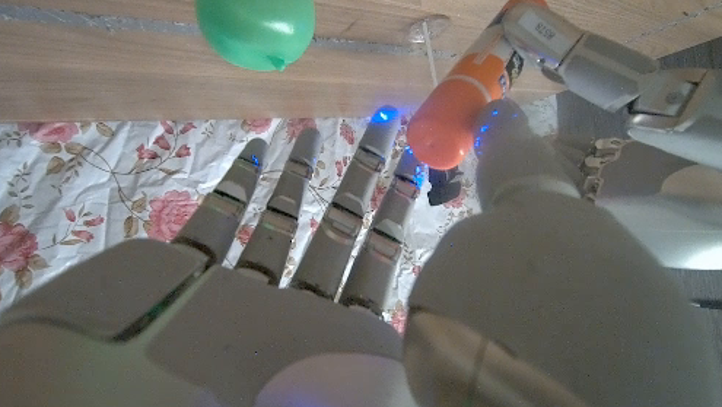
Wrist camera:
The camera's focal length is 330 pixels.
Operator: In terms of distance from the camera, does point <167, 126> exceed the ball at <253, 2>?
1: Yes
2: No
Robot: 1
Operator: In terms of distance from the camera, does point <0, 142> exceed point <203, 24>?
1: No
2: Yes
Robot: 2
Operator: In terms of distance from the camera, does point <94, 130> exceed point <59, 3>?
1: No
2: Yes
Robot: 2
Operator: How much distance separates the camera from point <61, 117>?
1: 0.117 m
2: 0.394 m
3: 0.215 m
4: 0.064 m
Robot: 2
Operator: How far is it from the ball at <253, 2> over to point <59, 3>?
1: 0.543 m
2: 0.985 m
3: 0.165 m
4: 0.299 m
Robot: 3
